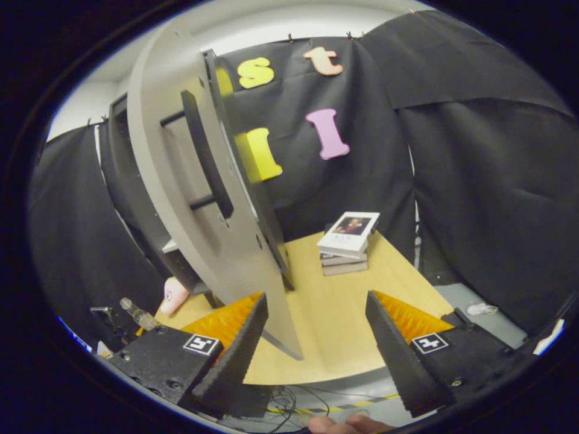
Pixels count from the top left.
what is distance between the point at column 251, row 185 and the point at column 174, row 297
(in m)
0.528 m
What distance is the point at column 251, row 185 from the camera at in m?
0.401 m
Camera distance of the point at column 356, row 223 in m?
0.577 m
Measure how far the point at column 337, row 216 and the point at column 356, row 223 are from each other. (in m)
0.173 m
How far does the point at column 259, row 141 lie from the point of view of this shot in m?
0.648 m
Find out if the point at column 394, row 235 is farther than 0.5 m from the camera
yep
Can you tell how far the point at column 301, row 336 is from the camera in m?
0.389 m
Where along the depth axis is the point at column 174, row 297, counting from the camera in m?
0.531 m
